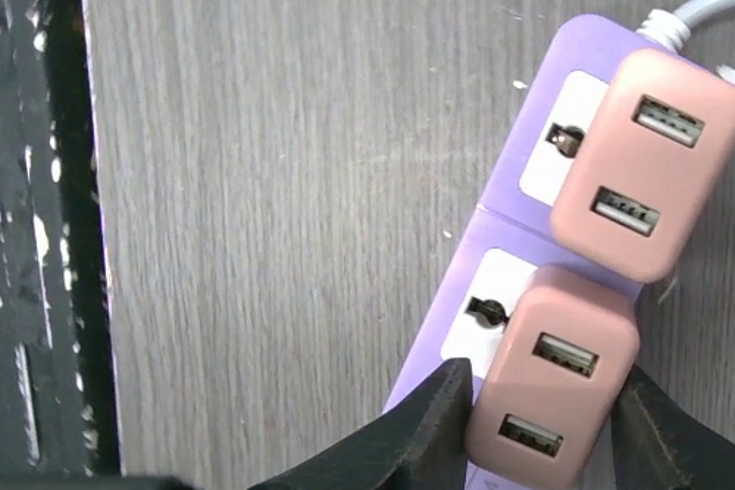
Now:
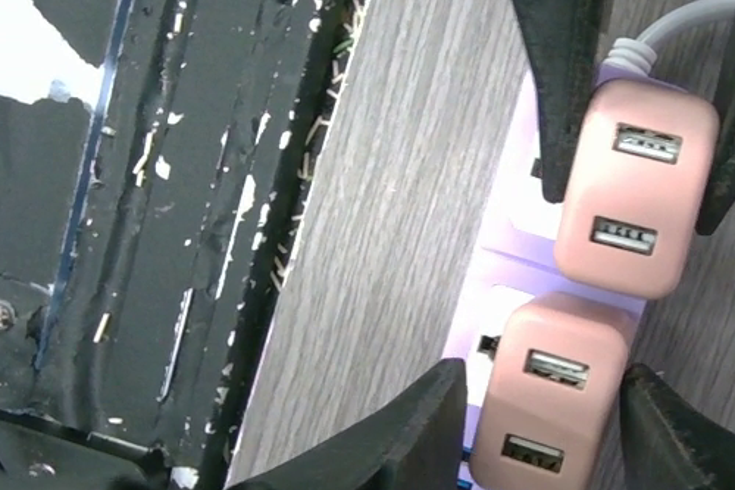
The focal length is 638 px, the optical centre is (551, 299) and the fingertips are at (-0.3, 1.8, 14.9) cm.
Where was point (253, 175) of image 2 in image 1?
[39, 216]
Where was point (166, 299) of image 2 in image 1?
[1, 364]
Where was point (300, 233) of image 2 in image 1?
[108, 260]
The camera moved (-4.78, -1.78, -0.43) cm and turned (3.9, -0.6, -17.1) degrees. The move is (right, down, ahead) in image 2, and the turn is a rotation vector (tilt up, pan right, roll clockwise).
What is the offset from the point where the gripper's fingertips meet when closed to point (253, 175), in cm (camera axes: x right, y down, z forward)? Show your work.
In image 1: (39, 216)
Lens distortion: small
With the camera's turn undone = (39, 216) rotated by (-3.9, 0.6, 17.1) degrees = (96, 117)
Parallax in x = 96 − 253 = -157 px
Pixels from centre = 96 − 551 = -455 px
Depth = (focal length × move right − pixels from centre × move ahead) ÷ parallax = (638 × (-4.78) − (-455) × (-0.43)) ÷ (-157) = (-3049.64 − 195.65) ÷ (-157) = -3245.29 ÷ (-157) = 20.7 cm
Right of the camera = (x − centre x) × depth ÷ focal length = (253 − 551) × 20.7 ÷ 638 = -9.7 cm
Down from the camera = (y − centre y) × depth ÷ focal length = (175 − 299) × 20.7 ÷ 638 = -4.0 cm
Offset = (right, down, depth) − fingertips = (-9.7, -4.0, 20.7) − (-0.3, 1.8, 14.9) = (-9.4, -5.8, 5.8) cm
Would the fingertips close on that exact spot? no
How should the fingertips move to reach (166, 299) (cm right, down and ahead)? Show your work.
In image 1: (1, 364)
Lens distortion: small
With the camera's turn undone = (1, 364) rotated by (-3.9, 0.6, 17.1) degrees = (11, 244)
Parallax in x = 11 − 166 = -155 px
Pixels from centre = 11 − 551 = -540 px
Depth = (focal length × move right − pixels from centre × move ahead) ÷ parallax = (638 × (-4.78) − (-540) × (-0.43)) ÷ (-155) = (-3049.64 − 232.2) ÷ (-155) = -3281.84 ÷ (-155) = 21.2 cm
Right of the camera = (x − centre x) × depth ÷ focal length = (166 − 551) × 21.2 ÷ 638 = -12.8 cm
Down from the camera = (y − centre y) × depth ÷ focal length = (299 − 299) × 21.2 ÷ 638 = 0.0 cm
Offset = (right, down, depth) − fingertips = (-12.8, 0.0, 21.2) − (-0.3, 1.8, 14.9) = (-12.5, -1.8, 6.3) cm
Would the fingertips close on that exact spot? no
